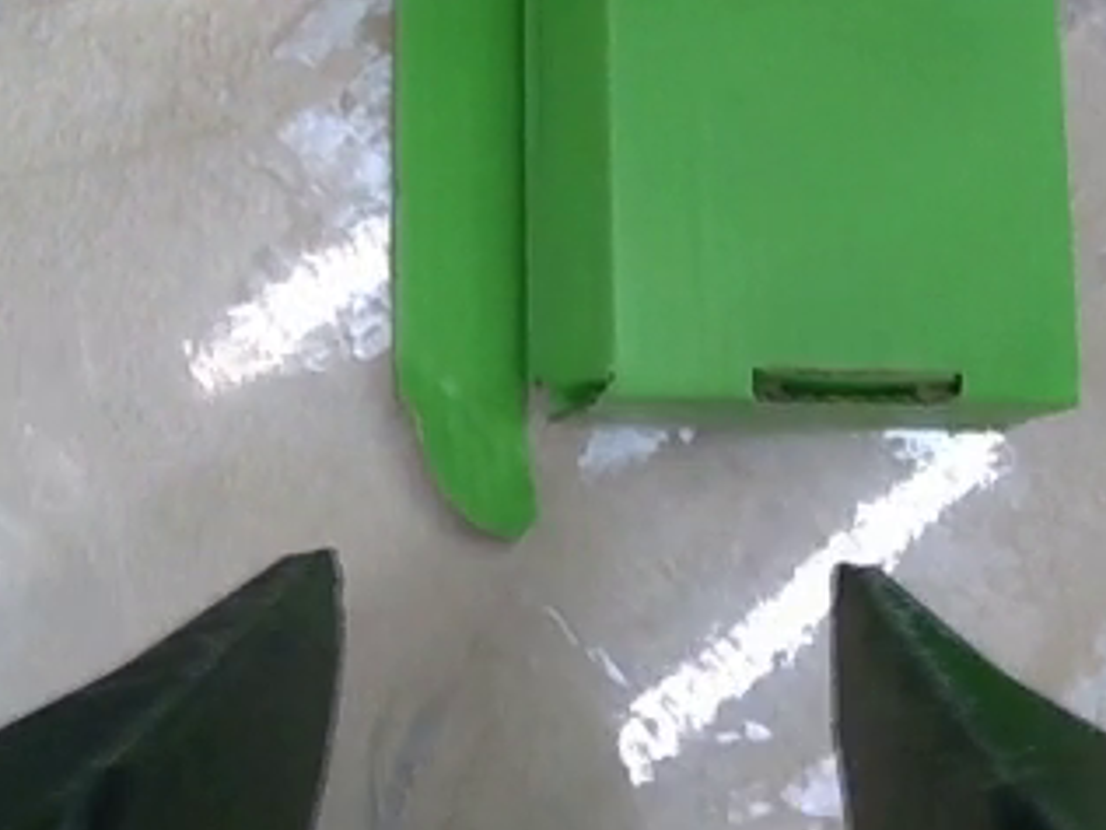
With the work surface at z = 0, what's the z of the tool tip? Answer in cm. 6.8 cm.
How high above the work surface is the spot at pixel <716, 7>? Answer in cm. 3.5 cm.
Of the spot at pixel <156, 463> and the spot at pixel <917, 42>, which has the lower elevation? The spot at pixel <156, 463>.
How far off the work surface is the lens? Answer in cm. 21.6 cm.
